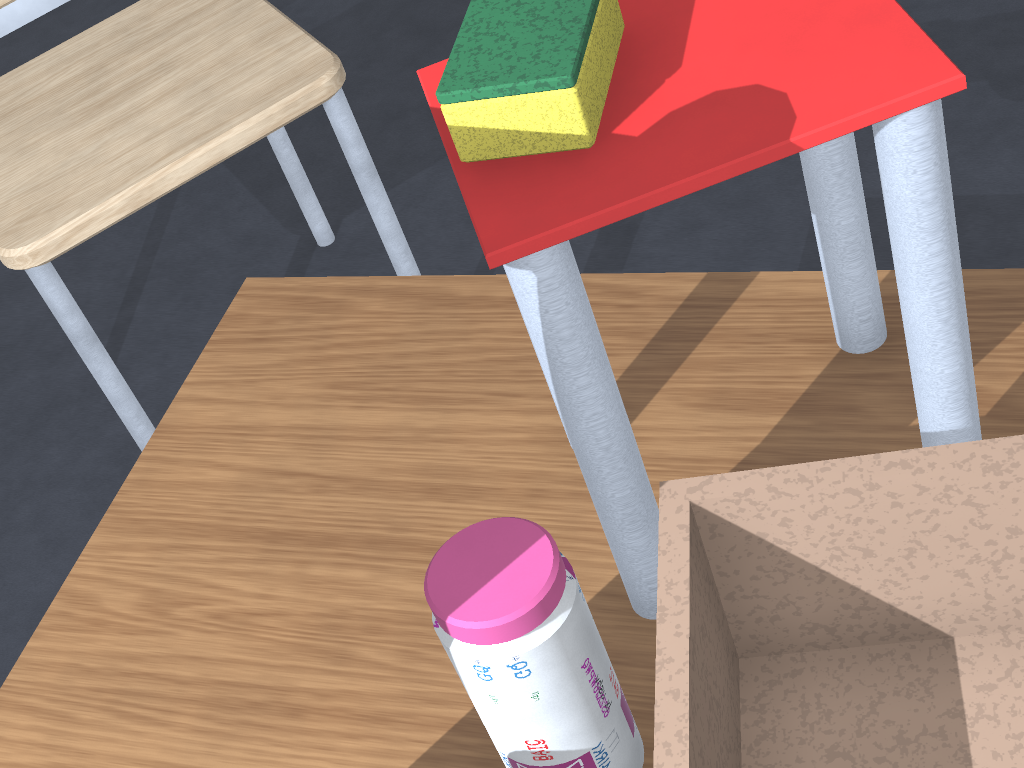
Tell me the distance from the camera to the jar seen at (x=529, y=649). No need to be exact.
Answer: 633 mm
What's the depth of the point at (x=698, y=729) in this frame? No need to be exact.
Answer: 620 mm
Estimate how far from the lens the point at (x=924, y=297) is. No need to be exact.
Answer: 697 mm
